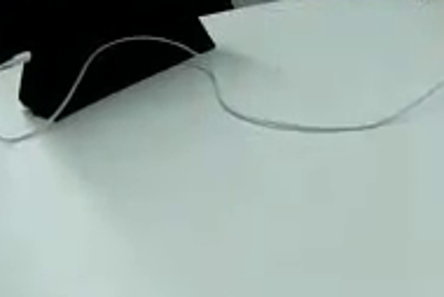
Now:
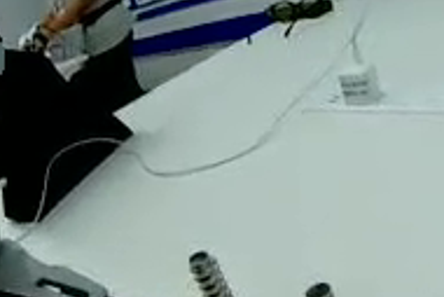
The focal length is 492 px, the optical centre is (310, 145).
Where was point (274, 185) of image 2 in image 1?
[406, 199]
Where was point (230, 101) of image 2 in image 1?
[348, 50]
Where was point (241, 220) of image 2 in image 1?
[349, 243]
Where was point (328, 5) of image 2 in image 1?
out of view
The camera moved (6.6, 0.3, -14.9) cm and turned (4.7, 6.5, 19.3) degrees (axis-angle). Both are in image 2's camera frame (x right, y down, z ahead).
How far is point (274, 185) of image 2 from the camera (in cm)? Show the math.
Match in image 1: (406, 199)
Lens distortion: small
Without the rotation = (406, 199) rotated by (-4.7, -6.5, -19.3) degrees = (370, 213)
Disparity in x = 370 - 274 = 96 px
Pixels from centre = 370 - 310 = 60 px
Depth = (focal length × move right - pixels from centre × move ahead) / disparity = (492 × 6.6 - 60 × (-14.9)) / 96 = (3247.2 - (-894)) / 96 = 4141.2 / 96 = 43.1 cm
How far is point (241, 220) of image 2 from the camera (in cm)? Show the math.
Match in image 1: (349, 243)
Lens distortion: small
Without the rotation = (349, 243) rotated by (-4.7, -6.5, -19.3) degrees = (332, 275)
Disparity in x = 332 - 241 = 91 px
Pixels from centre = 332 - 310 = 22 px
Depth = (focal length × move right - pixels from centre × move ahead) / disparity = (492 × 6.6 - 22 × (-14.9)) / 91 = (3247.2 - (-327.8)) / 91 = 3575 / 91 = 39.3 cm
